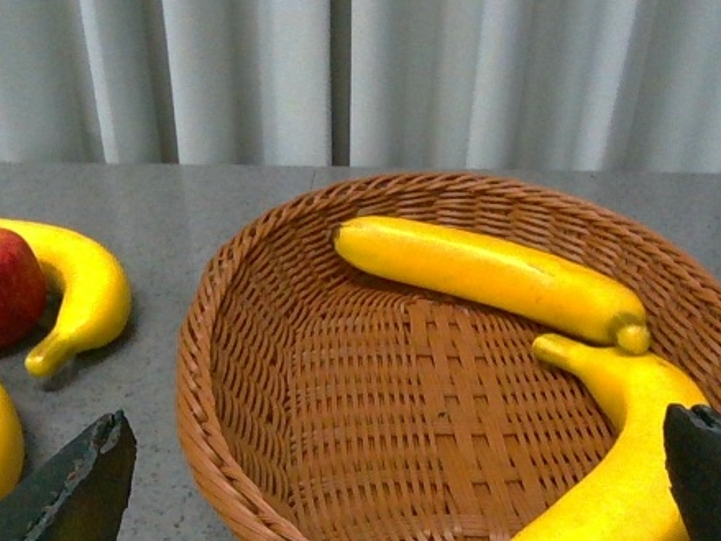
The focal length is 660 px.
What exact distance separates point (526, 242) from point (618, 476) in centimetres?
20.9

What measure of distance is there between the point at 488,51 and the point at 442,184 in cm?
23.7

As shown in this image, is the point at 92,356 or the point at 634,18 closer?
the point at 92,356

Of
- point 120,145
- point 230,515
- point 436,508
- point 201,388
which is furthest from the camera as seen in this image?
point 120,145

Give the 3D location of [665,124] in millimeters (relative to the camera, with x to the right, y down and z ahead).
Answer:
(306, -147, 673)

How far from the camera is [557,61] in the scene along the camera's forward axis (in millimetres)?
645

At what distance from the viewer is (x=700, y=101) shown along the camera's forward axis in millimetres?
656

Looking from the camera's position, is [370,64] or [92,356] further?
[370,64]

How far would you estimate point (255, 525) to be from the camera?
0.189m

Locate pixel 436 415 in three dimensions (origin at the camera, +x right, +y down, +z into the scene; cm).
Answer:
(3.7, 7.1, 32.0)

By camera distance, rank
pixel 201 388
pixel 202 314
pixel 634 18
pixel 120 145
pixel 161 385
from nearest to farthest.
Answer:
1. pixel 201 388
2. pixel 202 314
3. pixel 161 385
4. pixel 634 18
5. pixel 120 145

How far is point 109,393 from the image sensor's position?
0.339 m

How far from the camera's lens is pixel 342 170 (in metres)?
0.647

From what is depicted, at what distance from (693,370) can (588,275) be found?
70 mm

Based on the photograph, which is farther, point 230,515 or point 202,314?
point 202,314

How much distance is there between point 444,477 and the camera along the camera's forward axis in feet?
0.934

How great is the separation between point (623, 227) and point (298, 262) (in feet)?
0.625

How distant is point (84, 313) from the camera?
0.355 metres

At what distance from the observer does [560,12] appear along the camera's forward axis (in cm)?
62.1

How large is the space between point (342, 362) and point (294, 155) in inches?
13.82

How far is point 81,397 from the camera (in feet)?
1.103

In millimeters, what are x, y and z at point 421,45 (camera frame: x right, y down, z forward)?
(57, -212, 624)

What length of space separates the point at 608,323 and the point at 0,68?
1.893 ft
